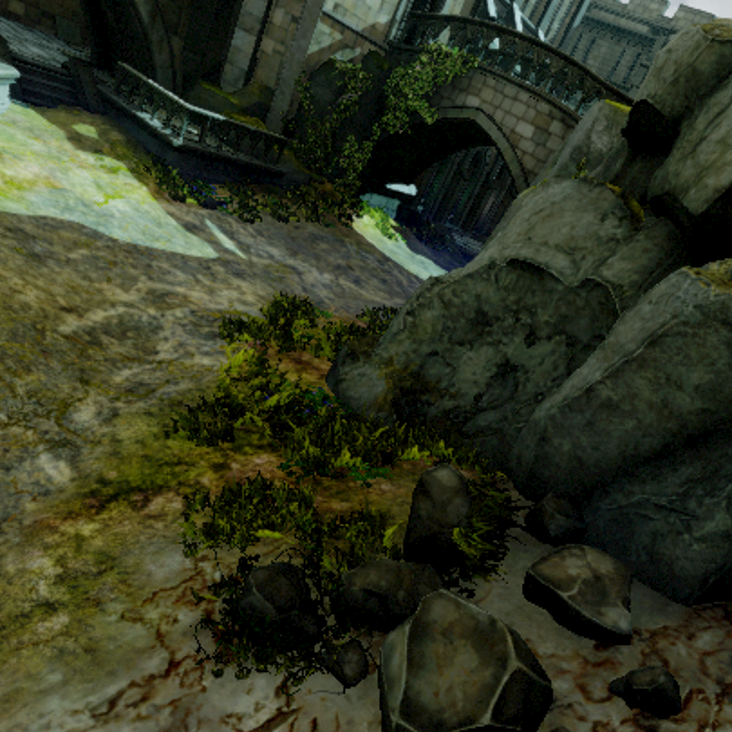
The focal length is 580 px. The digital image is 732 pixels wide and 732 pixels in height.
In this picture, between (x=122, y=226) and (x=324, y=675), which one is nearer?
(x=324, y=675)

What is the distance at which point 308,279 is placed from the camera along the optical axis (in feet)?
49.7

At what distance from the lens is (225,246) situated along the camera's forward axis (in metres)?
14.4

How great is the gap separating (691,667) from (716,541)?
36.0 inches

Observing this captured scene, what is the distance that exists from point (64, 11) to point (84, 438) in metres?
22.9

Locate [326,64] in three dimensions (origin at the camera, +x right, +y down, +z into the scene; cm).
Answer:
(-125, -994, 1941)

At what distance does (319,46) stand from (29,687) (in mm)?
19727

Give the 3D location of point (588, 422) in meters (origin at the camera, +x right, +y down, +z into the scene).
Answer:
(2.03, 0.51, 5.15)

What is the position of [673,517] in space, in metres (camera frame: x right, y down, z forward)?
(2.46, 1.21, 4.46)

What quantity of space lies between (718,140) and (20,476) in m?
8.33

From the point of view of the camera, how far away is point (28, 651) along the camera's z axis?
4.28 m

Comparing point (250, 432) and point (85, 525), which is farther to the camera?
point (250, 432)

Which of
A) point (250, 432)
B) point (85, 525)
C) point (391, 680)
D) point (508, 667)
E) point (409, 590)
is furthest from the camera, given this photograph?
point (250, 432)

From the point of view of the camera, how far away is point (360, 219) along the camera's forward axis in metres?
21.2

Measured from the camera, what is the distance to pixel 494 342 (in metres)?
8.19

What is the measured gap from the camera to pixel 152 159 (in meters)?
16.2

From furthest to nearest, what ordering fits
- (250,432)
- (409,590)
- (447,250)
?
(447,250) > (250,432) > (409,590)

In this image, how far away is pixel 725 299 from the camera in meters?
4.48

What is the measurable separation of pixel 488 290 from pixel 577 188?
1.82 meters

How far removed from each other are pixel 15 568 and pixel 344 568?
284 cm

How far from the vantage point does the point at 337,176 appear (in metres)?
20.9

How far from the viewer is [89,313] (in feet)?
30.9

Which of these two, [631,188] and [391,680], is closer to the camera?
[391,680]
